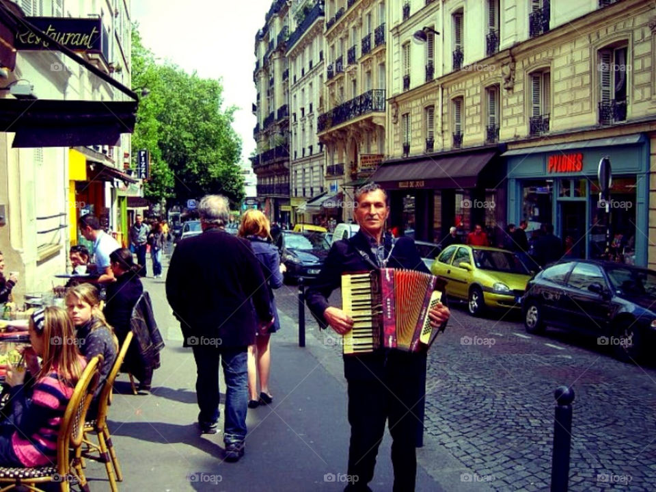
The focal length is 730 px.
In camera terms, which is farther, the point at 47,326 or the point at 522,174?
the point at 522,174

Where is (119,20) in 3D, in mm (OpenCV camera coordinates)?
(-9222, -9961, 32281)

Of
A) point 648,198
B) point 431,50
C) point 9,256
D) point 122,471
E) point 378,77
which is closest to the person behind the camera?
point 122,471

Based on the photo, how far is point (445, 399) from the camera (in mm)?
7801

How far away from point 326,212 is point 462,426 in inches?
1535

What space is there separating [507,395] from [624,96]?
43.6 feet

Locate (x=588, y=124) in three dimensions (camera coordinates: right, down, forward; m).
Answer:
(7.10, -3.32, 19.95)

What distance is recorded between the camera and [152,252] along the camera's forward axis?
23.1 meters

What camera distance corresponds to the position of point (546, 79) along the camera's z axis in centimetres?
2262

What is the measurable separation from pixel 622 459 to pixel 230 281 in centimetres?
343

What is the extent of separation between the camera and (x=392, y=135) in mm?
35219

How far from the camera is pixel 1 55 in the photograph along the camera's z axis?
877 centimetres

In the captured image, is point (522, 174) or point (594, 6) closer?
point (594, 6)

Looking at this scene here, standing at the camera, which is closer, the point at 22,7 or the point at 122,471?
the point at 122,471

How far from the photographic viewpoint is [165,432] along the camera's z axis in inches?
246

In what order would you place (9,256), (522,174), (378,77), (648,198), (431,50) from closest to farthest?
(9,256)
(648,198)
(522,174)
(431,50)
(378,77)

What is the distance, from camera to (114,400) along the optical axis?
731 centimetres

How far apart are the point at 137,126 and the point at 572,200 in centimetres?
3145

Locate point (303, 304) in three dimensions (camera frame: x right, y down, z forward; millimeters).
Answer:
(-336, 791, 9836)

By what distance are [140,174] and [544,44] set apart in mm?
26493

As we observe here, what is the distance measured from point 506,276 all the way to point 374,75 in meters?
24.5

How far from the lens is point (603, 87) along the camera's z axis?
19.5m

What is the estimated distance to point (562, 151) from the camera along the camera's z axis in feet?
69.4
